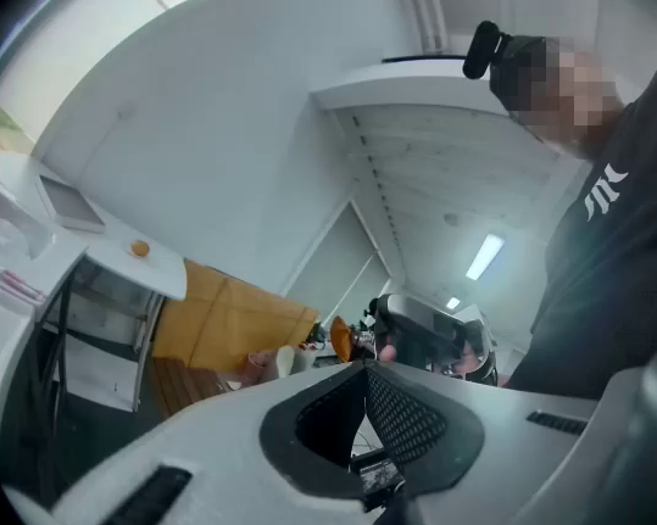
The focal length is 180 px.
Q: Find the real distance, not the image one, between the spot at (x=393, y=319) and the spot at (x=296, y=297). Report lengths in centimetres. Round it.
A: about 269 centimetres
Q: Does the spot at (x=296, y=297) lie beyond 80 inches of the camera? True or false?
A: true
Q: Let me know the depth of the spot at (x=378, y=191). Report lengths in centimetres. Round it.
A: about 260 centimetres
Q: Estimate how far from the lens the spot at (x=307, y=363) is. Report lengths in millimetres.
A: about 2070 millimetres
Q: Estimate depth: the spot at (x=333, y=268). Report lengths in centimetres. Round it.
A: about 311 centimetres
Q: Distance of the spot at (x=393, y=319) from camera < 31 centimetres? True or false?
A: true
